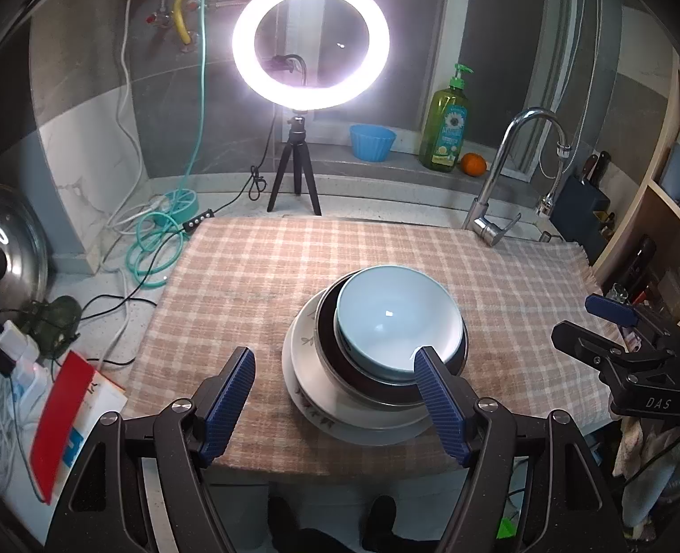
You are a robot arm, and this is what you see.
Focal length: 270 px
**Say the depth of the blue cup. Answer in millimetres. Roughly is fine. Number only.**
559

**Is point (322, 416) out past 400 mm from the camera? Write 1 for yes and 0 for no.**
0

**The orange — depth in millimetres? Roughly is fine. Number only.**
612

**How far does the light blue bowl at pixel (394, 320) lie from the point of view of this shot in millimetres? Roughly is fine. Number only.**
226

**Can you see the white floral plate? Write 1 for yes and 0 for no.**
1

